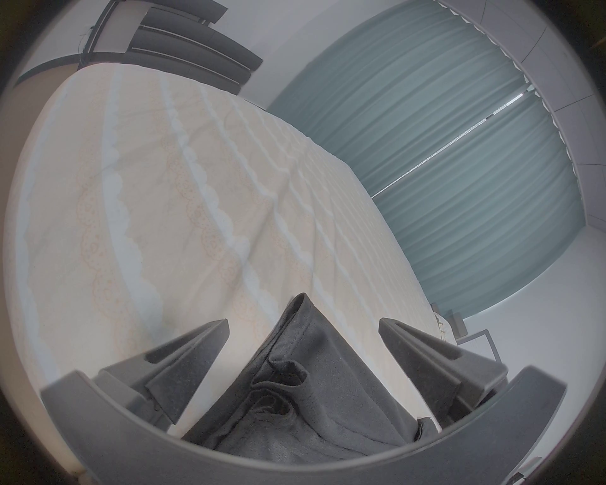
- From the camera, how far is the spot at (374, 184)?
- ~142.1 centimetres.
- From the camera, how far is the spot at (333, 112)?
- ~138.4 centimetres.
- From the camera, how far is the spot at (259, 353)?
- ~10.1 centimetres.
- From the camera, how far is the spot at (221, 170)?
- ~15.4 centimetres.
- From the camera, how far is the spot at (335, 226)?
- ~30.5 centimetres.
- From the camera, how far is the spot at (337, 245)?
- ~27.5 centimetres.
